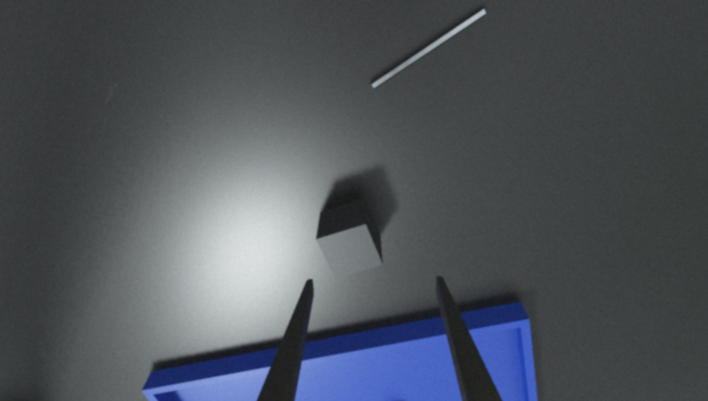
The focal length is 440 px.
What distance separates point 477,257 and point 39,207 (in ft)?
0.900

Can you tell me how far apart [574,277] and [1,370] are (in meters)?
0.429

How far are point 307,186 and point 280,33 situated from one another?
0.087 m

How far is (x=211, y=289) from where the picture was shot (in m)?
0.299

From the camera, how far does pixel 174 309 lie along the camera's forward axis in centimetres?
30.9

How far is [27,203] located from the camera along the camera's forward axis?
268 millimetres

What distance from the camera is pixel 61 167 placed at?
0.255 metres

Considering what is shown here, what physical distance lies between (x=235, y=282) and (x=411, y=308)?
12.2 cm

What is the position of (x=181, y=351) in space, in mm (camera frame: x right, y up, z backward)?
(-128, -112, -329)

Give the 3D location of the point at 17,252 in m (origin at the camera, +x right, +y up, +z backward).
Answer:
(-0.217, -0.034, -0.286)

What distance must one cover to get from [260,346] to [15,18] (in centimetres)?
24.6

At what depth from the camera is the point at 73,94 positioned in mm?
234

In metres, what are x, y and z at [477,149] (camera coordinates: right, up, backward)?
(0.070, 0.029, -0.246)

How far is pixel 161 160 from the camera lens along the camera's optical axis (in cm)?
25.2

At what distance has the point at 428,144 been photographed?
0.245 meters

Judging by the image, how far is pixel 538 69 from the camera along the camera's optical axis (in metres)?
0.224

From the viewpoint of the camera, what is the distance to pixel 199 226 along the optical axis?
274mm

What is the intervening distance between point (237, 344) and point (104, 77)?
0.659 ft
